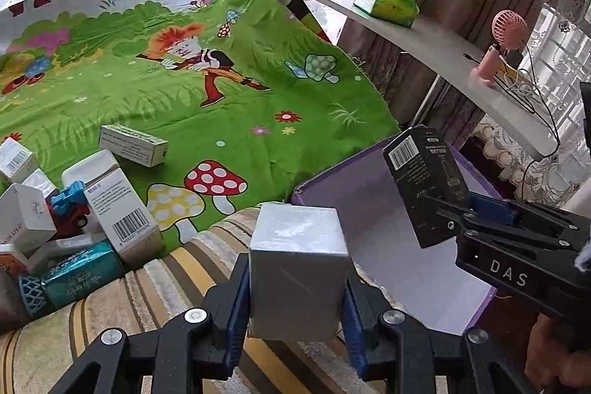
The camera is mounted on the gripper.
Relative to the camera, the black box seen at (426, 185) sits at a depth of 0.181 meters.
Of the plain white box seen at (297, 269) and the carton seen at (391, 250), the one in front from the camera's view is the plain white box.
The plain white box seen at (297, 269) is approximately 0.033 meters in width.
Between the green cartoon cloth seen at (204, 105) and the lone white box seen at (133, 145), the one lying at greater depth is the green cartoon cloth.
